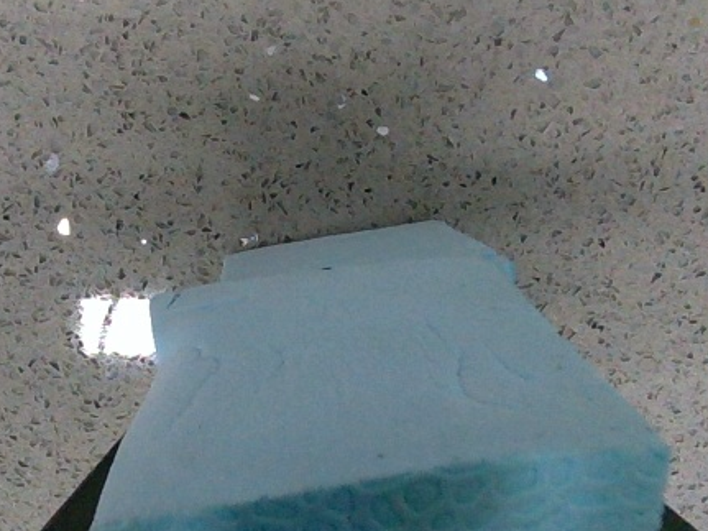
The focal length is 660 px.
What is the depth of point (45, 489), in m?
0.193
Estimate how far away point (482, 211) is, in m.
0.181
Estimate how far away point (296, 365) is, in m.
0.075
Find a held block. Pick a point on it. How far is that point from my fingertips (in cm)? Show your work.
Where the fingertips would meet: pixel (348, 401), depth ≈ 10.2 cm
Held block: pixel (381, 438), depth ≈ 6.2 cm
Forward = object depth - fingertip depth = 6.2 - 10.2 = -4.0 cm
Right of the fingertips ≈ -0.1 cm
Down from the fingertips ≈ -0.4 cm
Distance = sqrt(forward^2 + right^2 + down^2) = sqrt((-4.0)^2 + (-0.1)^2 + (-0.4)^2) = 4.0 cm
